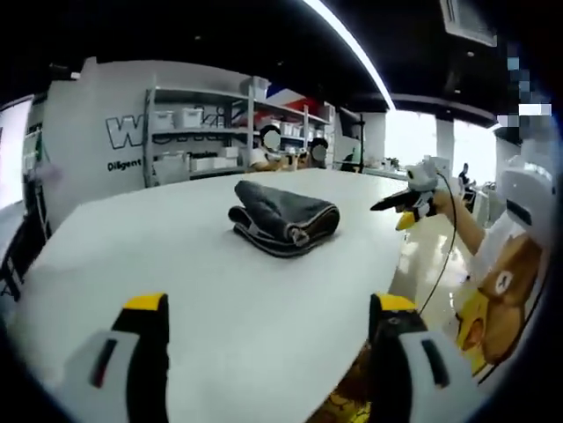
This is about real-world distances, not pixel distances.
Question: Between point (x=361, y=198) and point (x=204, y=64), what's the distance?
Answer: 3.34 meters

Question: Quick one: point (x=195, y=129) or point (x=131, y=220), which is farther out from the camera?
Answer: Point (x=195, y=129).

Question: Check the photo: how much farther is point (x=204, y=64) than point (x=198, y=92)?
Answer: Close to 0.34 meters.

Question: What's the z-distance of point (x=361, y=198) from the camera?
Answer: Roughly 0.74 meters from the viewpoint.

Question: What's the range from the camera to point (x=280, y=85)?
Answer: It's roughly 3.75 meters from the lens.

Question: Say the depth of point (x=236, y=329).
Answer: 0.16 meters from the camera.

Question: how far away is point (x=198, y=92) from point (x=236, y=329)
Answer: I'd say 2.64 meters.

Question: Please estimate how far point (x=280, y=85) lies from point (x=131, y=220).
Answer: About 4.56 meters.

